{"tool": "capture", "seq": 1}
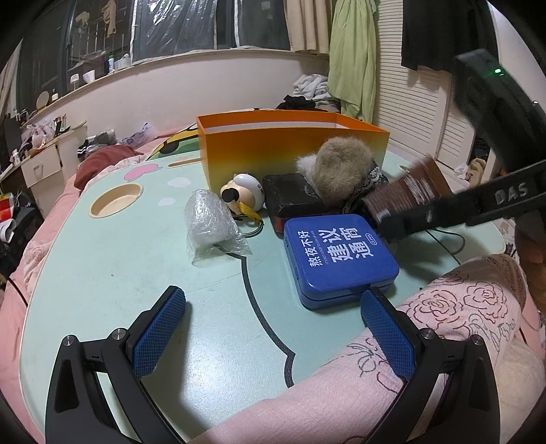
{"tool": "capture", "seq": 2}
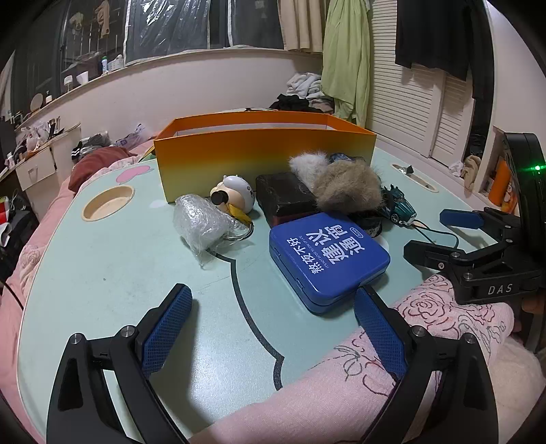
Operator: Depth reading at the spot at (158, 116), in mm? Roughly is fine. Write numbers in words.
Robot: one thousand one hundred forty-seven millimetres
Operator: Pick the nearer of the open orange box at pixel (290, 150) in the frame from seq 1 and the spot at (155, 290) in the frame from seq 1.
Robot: the spot at (155, 290) in the frame from seq 1
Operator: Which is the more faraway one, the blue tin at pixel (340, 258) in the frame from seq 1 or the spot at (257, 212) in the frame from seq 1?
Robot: the spot at (257, 212) in the frame from seq 1
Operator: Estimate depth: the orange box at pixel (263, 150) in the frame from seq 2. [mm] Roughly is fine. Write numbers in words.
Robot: one hundred ninety-five millimetres
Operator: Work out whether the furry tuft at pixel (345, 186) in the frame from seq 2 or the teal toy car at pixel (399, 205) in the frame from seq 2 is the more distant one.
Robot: the teal toy car
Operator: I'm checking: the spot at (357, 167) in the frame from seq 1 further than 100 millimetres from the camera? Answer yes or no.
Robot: yes
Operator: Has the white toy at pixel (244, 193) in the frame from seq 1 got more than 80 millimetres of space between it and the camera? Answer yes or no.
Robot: yes
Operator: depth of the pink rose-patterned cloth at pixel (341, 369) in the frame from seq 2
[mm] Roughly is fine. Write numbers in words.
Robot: seventy-six millimetres
